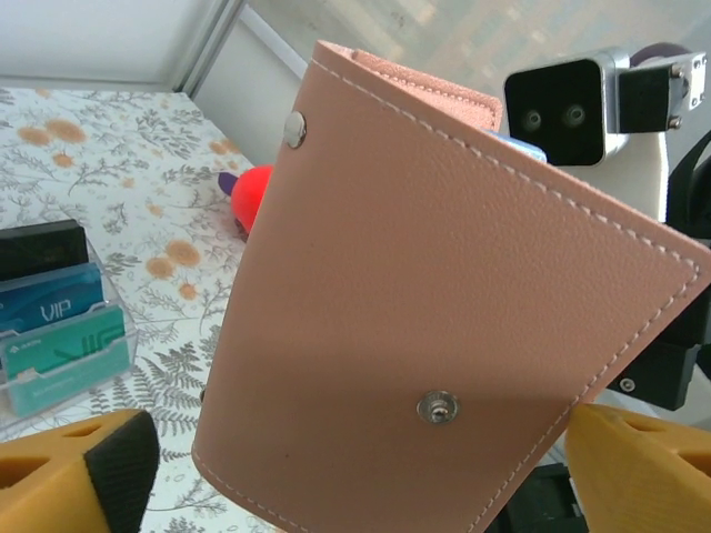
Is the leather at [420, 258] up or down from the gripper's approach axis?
up
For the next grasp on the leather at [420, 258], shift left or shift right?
right
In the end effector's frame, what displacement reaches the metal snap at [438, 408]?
right by 1.7 centimetres, up by 0.4 centimetres, forward by 0.3 centimetres
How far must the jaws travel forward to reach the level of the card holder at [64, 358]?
~18.9 centimetres
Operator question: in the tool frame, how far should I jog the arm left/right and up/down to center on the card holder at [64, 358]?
left by 21.6 centimetres, down by 12.7 centimetres
